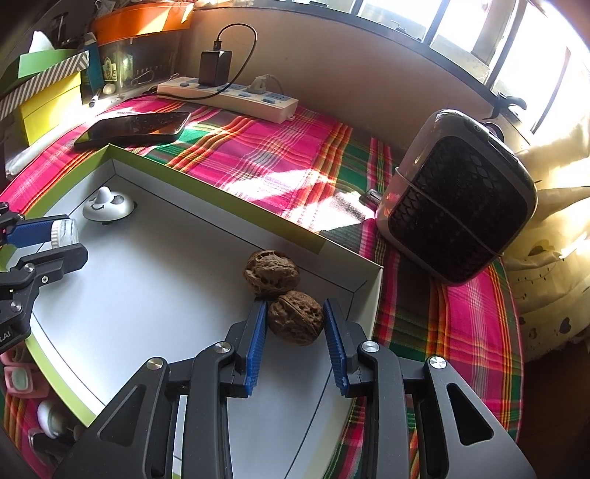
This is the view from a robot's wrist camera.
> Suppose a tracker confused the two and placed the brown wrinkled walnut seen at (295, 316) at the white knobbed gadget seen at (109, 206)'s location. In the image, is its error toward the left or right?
left
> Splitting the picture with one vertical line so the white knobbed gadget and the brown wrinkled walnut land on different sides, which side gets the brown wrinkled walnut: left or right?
right
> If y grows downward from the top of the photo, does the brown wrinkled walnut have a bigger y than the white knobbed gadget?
yes
